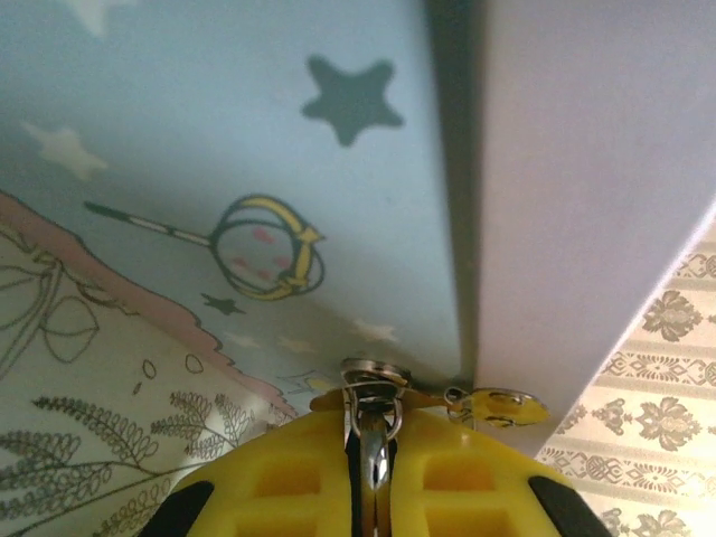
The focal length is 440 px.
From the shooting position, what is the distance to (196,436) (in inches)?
3.80

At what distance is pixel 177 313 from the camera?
7.4 centimetres

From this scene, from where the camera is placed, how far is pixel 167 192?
0.152ft

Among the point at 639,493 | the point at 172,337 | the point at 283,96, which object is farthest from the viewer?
the point at 639,493

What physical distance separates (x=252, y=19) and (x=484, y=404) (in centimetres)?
6.8

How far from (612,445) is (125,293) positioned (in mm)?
672

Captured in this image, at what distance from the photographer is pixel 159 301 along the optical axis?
0.07 metres

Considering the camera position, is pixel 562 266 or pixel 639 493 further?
pixel 639 493

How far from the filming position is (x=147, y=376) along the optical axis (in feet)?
0.27

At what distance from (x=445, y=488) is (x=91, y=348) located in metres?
0.06

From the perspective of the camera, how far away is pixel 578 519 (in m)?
0.05

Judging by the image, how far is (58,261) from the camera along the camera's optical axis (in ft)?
0.21

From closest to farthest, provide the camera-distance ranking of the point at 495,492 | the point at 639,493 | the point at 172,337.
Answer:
the point at 495,492 < the point at 172,337 < the point at 639,493

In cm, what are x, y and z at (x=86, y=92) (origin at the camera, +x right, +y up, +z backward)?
(-2.3, 1.5, -3.6)

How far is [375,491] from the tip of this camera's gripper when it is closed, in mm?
27

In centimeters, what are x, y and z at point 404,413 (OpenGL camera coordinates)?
(0.8, -2.9, -8.6)

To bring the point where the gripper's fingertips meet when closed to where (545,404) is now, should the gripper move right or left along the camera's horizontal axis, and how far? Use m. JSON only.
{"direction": "right", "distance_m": 0.031}

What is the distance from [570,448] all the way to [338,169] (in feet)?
2.20

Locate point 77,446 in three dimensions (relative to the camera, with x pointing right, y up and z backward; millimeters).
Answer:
(-45, -28, -68)

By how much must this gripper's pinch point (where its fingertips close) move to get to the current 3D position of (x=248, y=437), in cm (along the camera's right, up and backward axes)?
(-3.3, -1.2, -2.4)

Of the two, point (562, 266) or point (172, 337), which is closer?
point (562, 266)

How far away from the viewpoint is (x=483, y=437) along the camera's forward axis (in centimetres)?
7.5

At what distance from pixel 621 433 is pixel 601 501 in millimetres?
94

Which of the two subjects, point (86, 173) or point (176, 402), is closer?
point (86, 173)

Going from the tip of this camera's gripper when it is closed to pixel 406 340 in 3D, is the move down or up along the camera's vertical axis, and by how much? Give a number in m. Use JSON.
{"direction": "up", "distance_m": 0.024}

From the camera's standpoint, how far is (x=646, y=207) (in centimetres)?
3.8

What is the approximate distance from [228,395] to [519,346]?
0.07m
